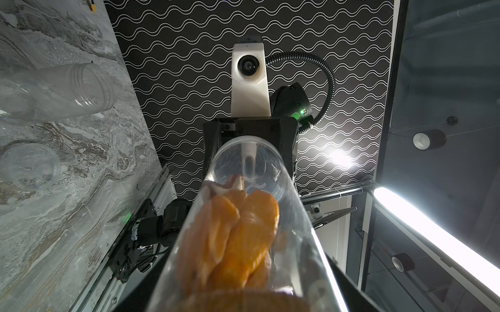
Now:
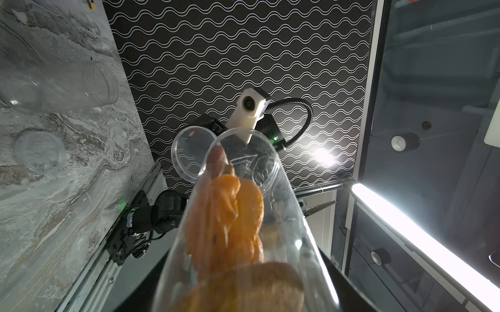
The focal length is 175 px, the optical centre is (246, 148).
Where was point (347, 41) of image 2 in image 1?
[367, 32]
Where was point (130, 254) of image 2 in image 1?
[136, 269]
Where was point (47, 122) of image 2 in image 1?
[40, 133]
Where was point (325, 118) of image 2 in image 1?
[343, 116]
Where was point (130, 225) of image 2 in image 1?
[135, 238]
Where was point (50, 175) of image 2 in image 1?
[43, 191]
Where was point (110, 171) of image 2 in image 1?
[113, 181]
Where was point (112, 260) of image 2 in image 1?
[115, 278]
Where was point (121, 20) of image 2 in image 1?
[125, 23]
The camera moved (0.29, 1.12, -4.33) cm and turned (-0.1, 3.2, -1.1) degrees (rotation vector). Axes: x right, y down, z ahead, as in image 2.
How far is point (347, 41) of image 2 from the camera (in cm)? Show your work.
In image 1: (367, 32)
Lens distortion: small, but non-square pixels can throw off triangulation
Depth by eye: about 68.0 cm
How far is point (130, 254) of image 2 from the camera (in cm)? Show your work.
In image 1: (136, 269)
Lens distortion: small, but non-square pixels can throw off triangulation
Depth by eye: about 45.4 cm
